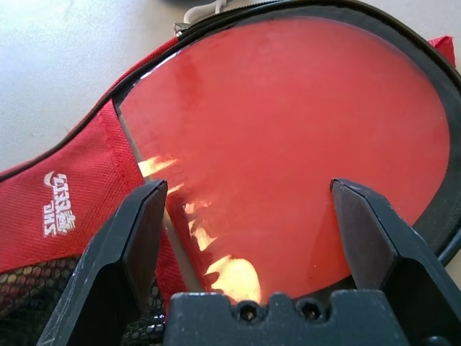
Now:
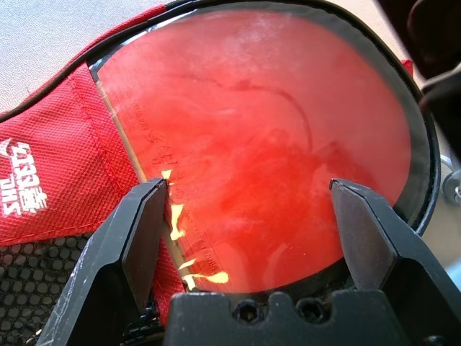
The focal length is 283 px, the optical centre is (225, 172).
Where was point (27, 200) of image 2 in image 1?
[61, 222]
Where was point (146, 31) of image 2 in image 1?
[162, 63]
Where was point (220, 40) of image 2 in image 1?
[228, 59]
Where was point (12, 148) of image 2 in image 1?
[54, 179]
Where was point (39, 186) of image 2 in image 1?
[70, 209]
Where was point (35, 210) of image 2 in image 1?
[66, 230]
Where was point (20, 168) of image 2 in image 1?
[58, 195]
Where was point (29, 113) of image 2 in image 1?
[67, 148]
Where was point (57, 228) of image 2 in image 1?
[82, 245]
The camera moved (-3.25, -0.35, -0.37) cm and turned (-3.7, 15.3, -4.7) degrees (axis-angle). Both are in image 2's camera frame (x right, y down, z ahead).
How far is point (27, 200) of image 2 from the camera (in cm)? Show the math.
Same point in image 1: (61, 222)
Lens distortion: small
With the camera's turn undone = (61, 222) rotated by (3.7, -15.3, 4.7) degrees = (-64, 192)
Disparity in x = -64 − 27 = -91 px
Pixels from centre = -64 − 225 = -289 px
Depth = (focal length × move right − pixels from centre × move ahead) / disparity = (283 × (-3.25) − (-289) × (-0.37)) / (-91) = (-919.75 − 106.93) / (-91) = -1026.68 / (-91) = 11.3 cm
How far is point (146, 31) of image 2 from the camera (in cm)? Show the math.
Same point in image 1: (162, 63)
Lens distortion: small
With the camera's turn undone = (162, 63) rotated by (3.7, -15.3, 4.7) degrees = (84, 20)
Disparity in x = 84 − 146 = -62 px
Pixels from centre = 84 − 225 = -141 px
Depth = (focal length × move right − pixels from centre × move ahead) / disparity = (283 × (-3.25) − (-141) × (-0.37)) / (-62) = (-919.75 − 52.17) / (-62) = -971.92 / (-62) = 15.7 cm
